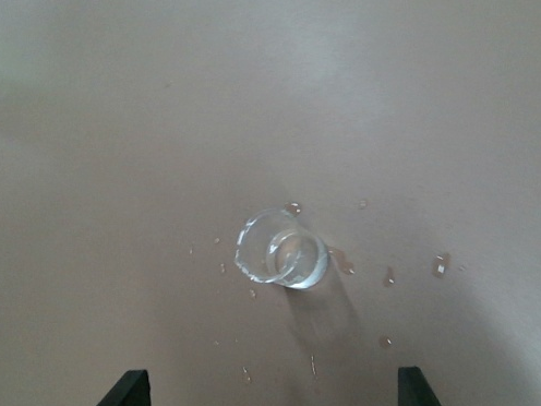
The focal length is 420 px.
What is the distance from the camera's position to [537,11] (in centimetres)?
30.7

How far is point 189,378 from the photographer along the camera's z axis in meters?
0.346

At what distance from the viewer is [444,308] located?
0.273 m

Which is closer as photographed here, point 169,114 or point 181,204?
point 181,204

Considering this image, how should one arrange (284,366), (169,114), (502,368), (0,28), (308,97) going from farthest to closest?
(0,28) > (169,114) > (308,97) > (284,366) > (502,368)

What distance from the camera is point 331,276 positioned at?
1.045 ft

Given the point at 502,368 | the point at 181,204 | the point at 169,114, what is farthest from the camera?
the point at 169,114

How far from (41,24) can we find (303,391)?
619 mm

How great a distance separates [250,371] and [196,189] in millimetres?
173

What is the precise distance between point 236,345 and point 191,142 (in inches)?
7.97

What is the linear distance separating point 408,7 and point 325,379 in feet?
1.027

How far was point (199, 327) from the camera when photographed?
35.7 cm

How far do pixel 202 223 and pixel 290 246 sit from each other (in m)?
0.096

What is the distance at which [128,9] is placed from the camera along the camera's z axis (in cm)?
54.9

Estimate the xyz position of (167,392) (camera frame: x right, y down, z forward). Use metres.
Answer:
(-0.086, 0.158, 0.352)

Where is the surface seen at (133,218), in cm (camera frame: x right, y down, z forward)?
(-13.5, 1.6, 43.1)

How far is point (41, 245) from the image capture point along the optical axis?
0.484 metres

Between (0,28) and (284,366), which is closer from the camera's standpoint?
(284,366)

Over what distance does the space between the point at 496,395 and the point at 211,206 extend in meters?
0.269

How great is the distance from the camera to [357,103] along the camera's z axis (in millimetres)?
354

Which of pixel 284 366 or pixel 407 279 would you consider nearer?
pixel 407 279

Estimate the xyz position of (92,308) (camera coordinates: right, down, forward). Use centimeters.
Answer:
(-17.3, 10.3, 42.0)

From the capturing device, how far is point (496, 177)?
284 millimetres
